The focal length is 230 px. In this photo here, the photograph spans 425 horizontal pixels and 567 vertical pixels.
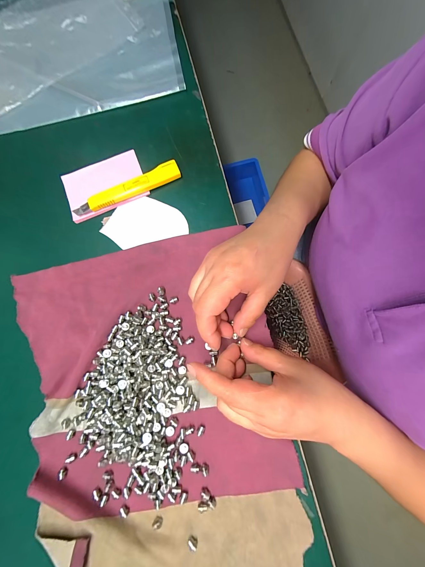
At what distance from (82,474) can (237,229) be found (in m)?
0.296

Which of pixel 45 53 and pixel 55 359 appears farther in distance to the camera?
pixel 45 53

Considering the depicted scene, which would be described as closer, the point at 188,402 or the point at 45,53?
the point at 188,402

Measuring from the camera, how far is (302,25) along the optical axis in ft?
3.248

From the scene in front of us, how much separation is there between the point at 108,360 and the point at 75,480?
117mm

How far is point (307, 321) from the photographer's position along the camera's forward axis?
1.406ft

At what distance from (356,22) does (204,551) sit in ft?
5.383

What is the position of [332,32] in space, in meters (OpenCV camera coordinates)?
(0.514, -1.075, 1.001)

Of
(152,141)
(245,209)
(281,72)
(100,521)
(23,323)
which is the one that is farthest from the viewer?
(281,72)

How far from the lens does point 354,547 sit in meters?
0.943

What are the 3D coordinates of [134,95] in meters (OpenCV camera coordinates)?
(-0.102, -0.246, 0.305)

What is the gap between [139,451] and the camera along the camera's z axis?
8.70 inches

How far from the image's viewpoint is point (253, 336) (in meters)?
0.245

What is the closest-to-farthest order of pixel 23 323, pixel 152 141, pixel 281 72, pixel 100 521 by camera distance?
pixel 100 521
pixel 23 323
pixel 152 141
pixel 281 72

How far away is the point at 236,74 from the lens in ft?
3.971

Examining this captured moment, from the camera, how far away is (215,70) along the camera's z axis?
117.1 cm

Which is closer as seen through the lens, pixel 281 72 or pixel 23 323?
pixel 23 323

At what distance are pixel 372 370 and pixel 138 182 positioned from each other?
0.313 m

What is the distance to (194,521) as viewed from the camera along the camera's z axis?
218 mm

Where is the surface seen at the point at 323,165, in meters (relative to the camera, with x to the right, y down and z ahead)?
(0.135, -0.143, 0.283)

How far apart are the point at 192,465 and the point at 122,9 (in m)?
0.572

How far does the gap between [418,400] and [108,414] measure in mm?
271

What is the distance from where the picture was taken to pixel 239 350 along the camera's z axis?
9.18 inches
